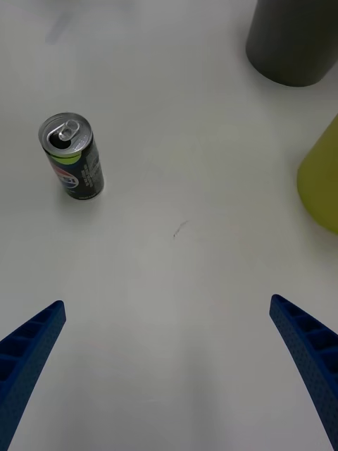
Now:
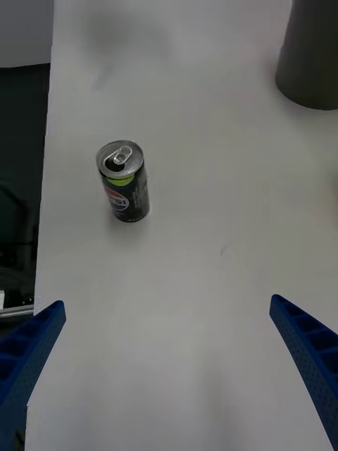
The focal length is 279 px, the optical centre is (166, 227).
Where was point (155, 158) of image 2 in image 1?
[113, 130]
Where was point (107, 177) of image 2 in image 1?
[51, 155]
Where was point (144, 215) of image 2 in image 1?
[98, 193]
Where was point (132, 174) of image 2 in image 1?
[79, 152]
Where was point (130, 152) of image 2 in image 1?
[77, 127]
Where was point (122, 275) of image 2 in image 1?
[72, 256]
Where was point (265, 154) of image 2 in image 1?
[227, 131]
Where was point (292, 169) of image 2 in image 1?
[253, 149]
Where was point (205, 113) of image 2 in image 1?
[169, 81]
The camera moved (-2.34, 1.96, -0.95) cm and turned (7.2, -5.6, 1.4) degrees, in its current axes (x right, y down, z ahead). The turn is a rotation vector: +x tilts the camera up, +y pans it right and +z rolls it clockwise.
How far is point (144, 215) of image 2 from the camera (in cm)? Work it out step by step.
Same point in image 1: (98, 193)
Lens distortion: small
With the camera's turn undone = (98, 193) rotated by (-7.2, 5.6, -1.4) degrees = (126, 230)
Shift in x = 126 - 144 = -18 px
Pixels from centre = 126 - 166 = -40 px
Depth = (focal length * move right - pixels from centre * move ahead) / shift = (279 * (-2.34) - (-40) * (-0.95)) / (-18) = (-652.86 - 38) / (-18) = -690.86 / (-18) = 38.4 cm
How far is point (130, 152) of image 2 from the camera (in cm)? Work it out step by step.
Same point in image 1: (77, 127)
Lens distortion: small
With the camera's turn undone = (77, 127) rotated by (-7.2, 5.6, -1.4) degrees = (107, 169)
Shift in x = 107 - 130 = -23 px
Pixels from centre = 107 - 166 = -59 px
Depth = (focal length * move right - pixels from centre * move ahead) / shift = (279 * (-2.34) - (-59) * (-0.95)) / (-23) = (-652.86 - 56.05) / (-23) = -708.91 / (-23) = 30.8 cm
